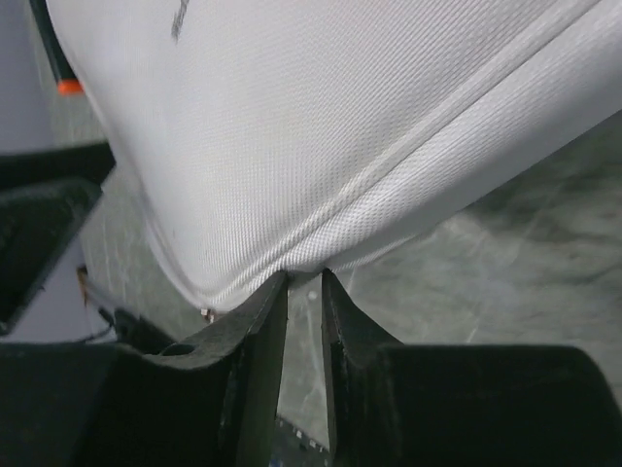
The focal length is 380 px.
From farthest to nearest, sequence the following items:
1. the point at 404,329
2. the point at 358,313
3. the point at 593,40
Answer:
the point at 404,329
the point at 358,313
the point at 593,40

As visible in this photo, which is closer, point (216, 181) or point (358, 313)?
point (358, 313)

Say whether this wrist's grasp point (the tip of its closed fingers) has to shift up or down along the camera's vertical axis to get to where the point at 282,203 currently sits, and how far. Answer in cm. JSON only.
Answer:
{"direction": "up", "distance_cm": 2.8}

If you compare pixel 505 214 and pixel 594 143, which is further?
pixel 505 214

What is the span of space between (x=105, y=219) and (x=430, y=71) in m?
0.576

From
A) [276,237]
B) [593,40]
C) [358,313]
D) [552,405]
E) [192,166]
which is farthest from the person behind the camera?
[192,166]

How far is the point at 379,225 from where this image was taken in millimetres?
114

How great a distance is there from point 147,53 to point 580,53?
6.08 inches

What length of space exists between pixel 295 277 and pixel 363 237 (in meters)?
0.036

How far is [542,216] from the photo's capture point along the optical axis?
155 millimetres

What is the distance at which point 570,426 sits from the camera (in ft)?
0.096

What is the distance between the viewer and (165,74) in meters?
0.153

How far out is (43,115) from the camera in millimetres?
643

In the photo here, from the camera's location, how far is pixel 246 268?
149mm

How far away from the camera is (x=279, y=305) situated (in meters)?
0.116

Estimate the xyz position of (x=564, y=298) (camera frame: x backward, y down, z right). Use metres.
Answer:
(-0.157, 0.028, 0.102)

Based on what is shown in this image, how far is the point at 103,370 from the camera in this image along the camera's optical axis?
32 mm

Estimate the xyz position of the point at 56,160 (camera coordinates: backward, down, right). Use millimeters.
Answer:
(-223, -42, -154)

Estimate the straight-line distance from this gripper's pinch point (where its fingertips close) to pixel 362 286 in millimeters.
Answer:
92

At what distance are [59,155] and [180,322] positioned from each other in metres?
0.275

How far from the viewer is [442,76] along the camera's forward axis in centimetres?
8.1

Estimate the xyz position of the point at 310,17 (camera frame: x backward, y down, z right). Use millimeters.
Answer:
(-103, -58, -2)

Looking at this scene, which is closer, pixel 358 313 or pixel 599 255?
pixel 358 313

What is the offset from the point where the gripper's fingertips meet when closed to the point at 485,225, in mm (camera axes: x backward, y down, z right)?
(-24, -21, 81)

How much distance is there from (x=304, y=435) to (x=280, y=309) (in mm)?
252

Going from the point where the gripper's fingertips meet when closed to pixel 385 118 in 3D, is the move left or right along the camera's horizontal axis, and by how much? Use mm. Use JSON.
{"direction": "right", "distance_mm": 21}

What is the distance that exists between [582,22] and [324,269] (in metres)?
0.099
